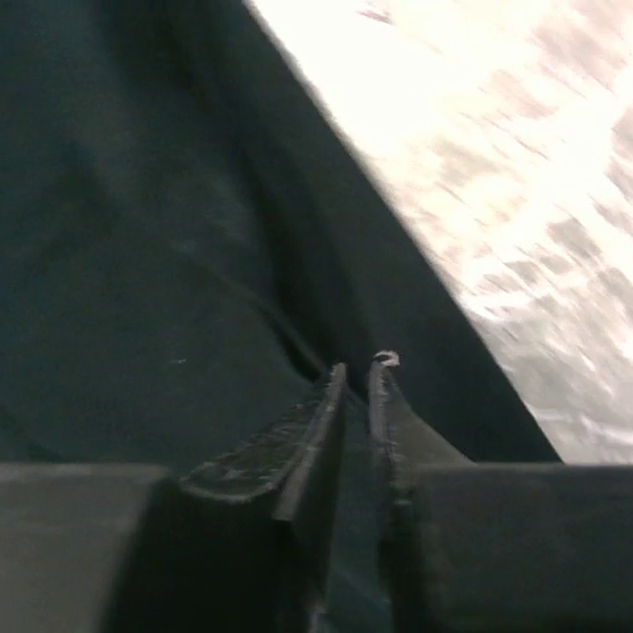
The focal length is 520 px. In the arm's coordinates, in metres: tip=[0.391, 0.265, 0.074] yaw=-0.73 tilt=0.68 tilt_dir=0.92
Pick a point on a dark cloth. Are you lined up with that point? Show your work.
Dark cloth: at (170, 247)
Going straight down, the gripper lands at: (370, 339)
Error right in the image ≈ -0.075 m
Error up in the image ≈ 0.033 m
Image right, in the arm's axes = (cos(yaw), sin(yaw)) = (cos(-0.73), sin(-0.73)) = (0.745, -0.667)
Image up, in the arm's axes = (-sin(yaw), cos(yaw)) = (0.667, 0.745)
Move = error right × image right + error up × image up = -0.075 × (0.745, -0.667) + 0.033 × (0.667, 0.745) = (-0.034, 0.075) m
Target = tip + move = (0.391, 0.265) + (-0.034, 0.075) = (0.357, 0.340) m
Length of the move = √((-0.034)² + 0.075²) = 0.082 m
Lined up (within 0.02 m)? 0.082 ≥ 0.02, so no
